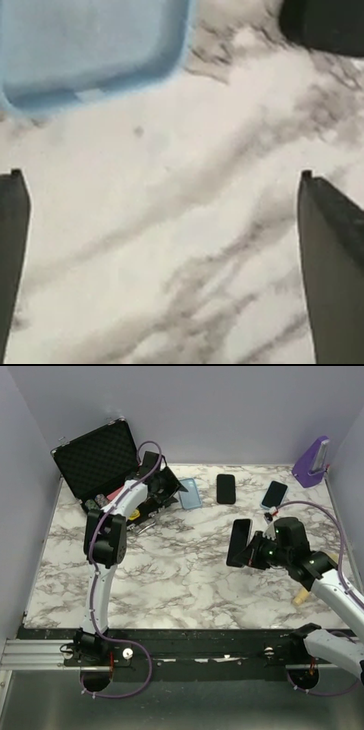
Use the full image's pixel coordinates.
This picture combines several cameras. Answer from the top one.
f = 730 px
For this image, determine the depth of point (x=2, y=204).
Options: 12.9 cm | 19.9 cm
12.9 cm

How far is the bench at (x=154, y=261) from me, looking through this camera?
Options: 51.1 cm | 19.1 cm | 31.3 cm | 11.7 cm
31.3 cm

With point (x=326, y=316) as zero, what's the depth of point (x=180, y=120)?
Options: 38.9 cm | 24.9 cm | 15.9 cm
15.9 cm

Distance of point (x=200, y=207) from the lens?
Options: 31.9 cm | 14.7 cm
31.9 cm

